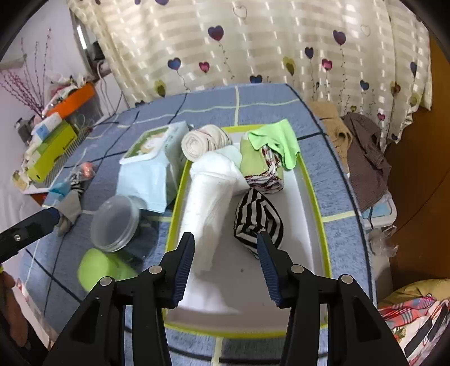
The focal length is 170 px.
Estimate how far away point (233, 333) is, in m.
0.110
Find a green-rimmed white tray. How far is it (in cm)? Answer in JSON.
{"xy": [312, 197], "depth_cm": 17.2}
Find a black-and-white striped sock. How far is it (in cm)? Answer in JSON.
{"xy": [259, 220], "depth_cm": 17.1}
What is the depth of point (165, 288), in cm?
6.8
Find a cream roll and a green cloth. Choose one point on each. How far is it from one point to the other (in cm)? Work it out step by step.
Cream roll: at (202, 142), depth ≈ 21.8 cm
Green cloth: at (278, 138), depth ≈ 22.4 cm
Difference across the image ≈ 10.3 cm
Depth difference = 22.4 − 21.8 = 0.6 cm
Straight-line distance = √(difference across the image² + depth difference²) = √(10.3² + 0.6²) = 10.3 cm
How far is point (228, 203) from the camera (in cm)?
17.2
